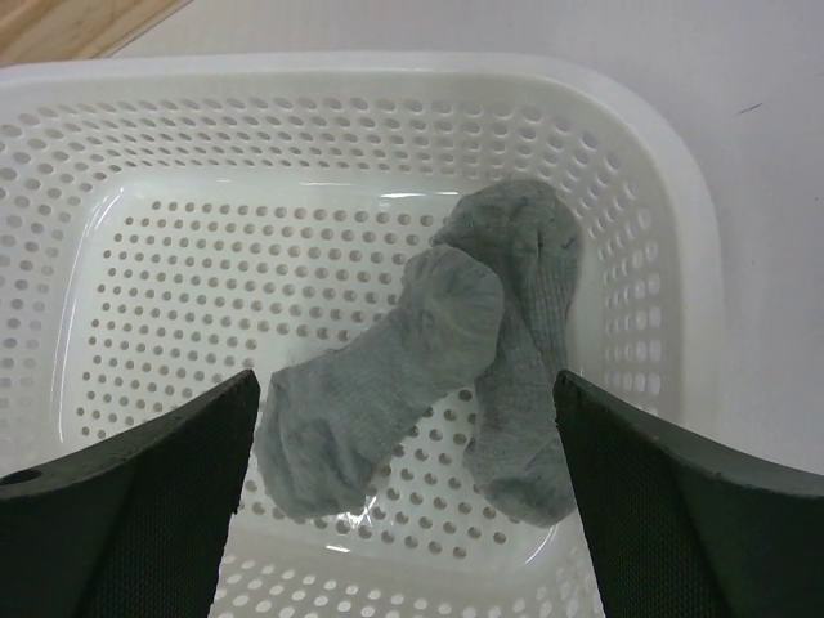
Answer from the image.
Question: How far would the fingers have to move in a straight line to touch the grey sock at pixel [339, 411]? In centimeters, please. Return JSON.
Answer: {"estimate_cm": 9.5}

